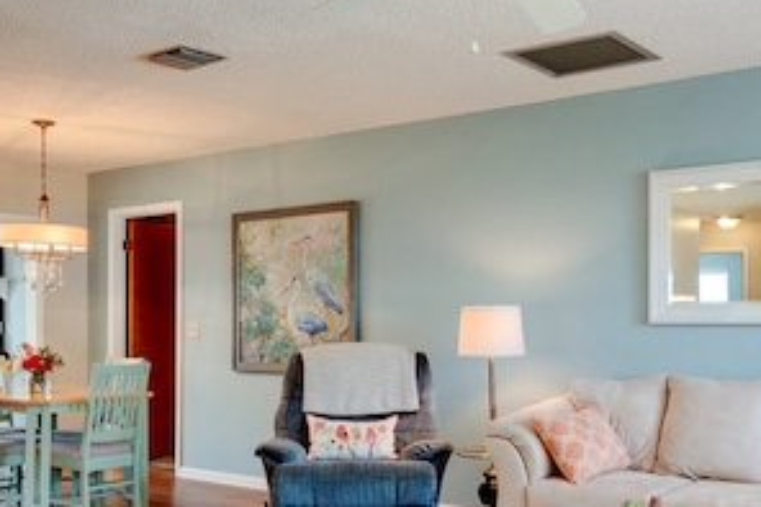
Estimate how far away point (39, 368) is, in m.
5.504
